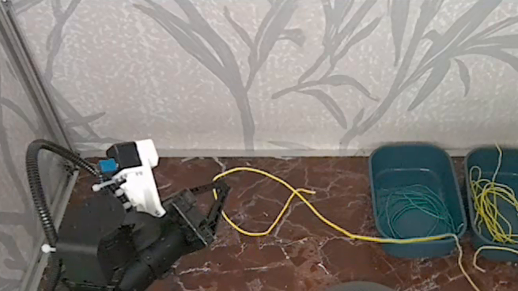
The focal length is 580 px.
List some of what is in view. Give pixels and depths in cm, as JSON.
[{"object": "aluminium frame", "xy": [51, 110], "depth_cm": 115.7}]
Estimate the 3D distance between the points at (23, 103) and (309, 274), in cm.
63.7
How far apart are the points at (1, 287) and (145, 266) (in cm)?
57.3
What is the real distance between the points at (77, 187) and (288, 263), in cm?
47.9
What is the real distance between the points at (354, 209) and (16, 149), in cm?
65.2
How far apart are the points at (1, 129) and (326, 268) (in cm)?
63.4
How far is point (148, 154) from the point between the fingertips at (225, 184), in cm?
10.7
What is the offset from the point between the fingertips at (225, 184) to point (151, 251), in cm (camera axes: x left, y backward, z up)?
6.2, 10.6, -7.5
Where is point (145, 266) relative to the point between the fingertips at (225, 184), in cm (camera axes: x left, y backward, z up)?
6.7, 11.1, -9.0
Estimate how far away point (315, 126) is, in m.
1.23
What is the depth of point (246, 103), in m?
1.19
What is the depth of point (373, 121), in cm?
122.4
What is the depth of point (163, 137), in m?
1.25
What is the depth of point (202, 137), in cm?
125.2
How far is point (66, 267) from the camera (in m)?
0.55
